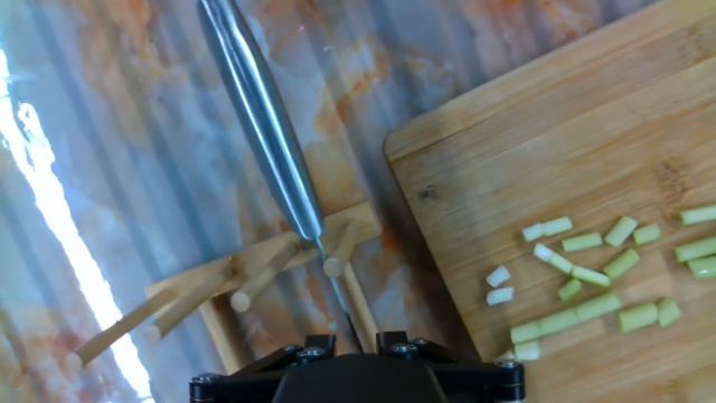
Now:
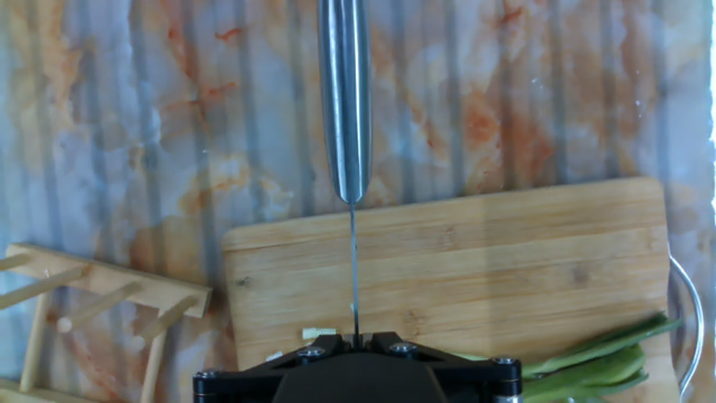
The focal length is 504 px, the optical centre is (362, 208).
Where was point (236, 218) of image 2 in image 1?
[389, 121]
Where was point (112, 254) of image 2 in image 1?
[259, 210]
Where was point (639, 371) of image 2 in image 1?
out of view
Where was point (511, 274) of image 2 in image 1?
out of view
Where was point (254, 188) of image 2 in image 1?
[400, 75]
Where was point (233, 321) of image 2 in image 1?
[428, 245]
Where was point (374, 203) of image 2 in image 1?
[565, 37]
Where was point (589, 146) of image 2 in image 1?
out of view
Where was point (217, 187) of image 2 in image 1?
[354, 90]
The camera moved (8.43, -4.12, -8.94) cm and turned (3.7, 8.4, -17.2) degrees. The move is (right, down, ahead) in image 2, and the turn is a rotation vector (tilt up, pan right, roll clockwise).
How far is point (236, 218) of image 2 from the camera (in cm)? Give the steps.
In image 1: (389, 121)
Lens distortion: small
With the camera's turn undone = (389, 121) rotated by (-3.7, -8.4, 17.2) degrees = (336, 155)
Parallax in x = 336 - 236 = 100 px
Pixels from centre = 336 - 362 = -26 px
Depth = (focal length × move right - pixels from centre × move ahead) / parallax = (504 × 8.43 - (-26) × (-8.94)) / 100 = (4248.72 - 232.44) / 100 = 4016.28 / 100 = 40.2 cm
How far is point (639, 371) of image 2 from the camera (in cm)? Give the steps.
In image 1: out of view, so can't triangulate
Depth by eye ≈ 38.0 cm
